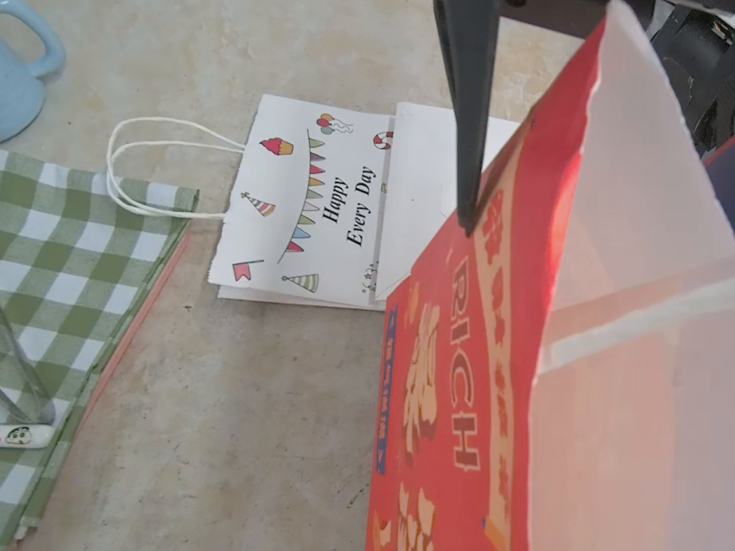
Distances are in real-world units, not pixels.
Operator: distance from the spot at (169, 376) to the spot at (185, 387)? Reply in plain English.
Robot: I get 1.6 cm.
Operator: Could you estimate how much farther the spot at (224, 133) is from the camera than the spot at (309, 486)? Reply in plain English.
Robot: Just about 17.2 cm.
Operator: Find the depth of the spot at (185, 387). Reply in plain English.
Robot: 41.1 cm from the camera.
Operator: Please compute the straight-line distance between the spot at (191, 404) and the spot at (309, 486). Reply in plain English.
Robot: Close to 11.2 cm.
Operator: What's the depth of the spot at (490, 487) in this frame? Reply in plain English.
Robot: It's 8.6 cm away.
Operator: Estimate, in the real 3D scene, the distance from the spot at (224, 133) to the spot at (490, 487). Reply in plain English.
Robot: I get 49.2 cm.
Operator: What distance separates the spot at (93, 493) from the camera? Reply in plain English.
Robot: About 38.4 cm from the camera.
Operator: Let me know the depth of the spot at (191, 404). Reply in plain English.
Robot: Around 40.3 cm.
